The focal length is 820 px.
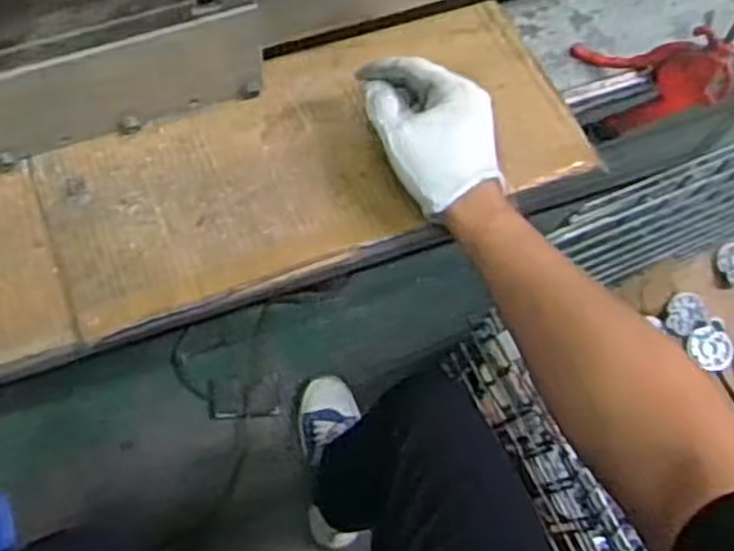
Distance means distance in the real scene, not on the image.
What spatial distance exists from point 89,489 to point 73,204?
800 millimetres

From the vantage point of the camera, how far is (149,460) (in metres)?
1.271

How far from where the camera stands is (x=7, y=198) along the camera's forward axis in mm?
592

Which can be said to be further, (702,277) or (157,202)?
(702,277)

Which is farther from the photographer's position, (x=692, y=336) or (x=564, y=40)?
(x=692, y=336)

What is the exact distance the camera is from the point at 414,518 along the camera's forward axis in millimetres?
763

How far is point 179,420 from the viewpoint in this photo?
50.51 inches

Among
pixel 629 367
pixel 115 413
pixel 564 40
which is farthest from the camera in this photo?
pixel 115 413

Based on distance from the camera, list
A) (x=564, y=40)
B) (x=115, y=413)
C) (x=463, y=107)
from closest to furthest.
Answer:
(x=463, y=107) < (x=564, y=40) < (x=115, y=413)

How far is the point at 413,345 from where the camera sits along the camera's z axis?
1.351m

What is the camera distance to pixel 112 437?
1.263m

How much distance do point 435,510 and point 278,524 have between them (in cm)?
51.4

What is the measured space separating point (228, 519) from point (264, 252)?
72.8cm

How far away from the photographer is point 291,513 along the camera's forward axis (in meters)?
1.218

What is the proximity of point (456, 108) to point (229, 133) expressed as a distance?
0.181 metres

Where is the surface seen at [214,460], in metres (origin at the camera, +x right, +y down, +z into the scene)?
(-0.242, 0.292, 1.283)

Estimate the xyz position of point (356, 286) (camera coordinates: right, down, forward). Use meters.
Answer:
(-0.017, 0.018, 1.336)

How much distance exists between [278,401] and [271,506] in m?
0.169

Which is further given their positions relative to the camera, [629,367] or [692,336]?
[692,336]

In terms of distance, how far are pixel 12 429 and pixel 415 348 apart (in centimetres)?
64.4

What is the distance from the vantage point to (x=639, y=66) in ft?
2.225

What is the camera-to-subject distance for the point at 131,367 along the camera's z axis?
1280 mm

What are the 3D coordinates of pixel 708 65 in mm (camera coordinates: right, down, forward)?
(265, -163, 652)
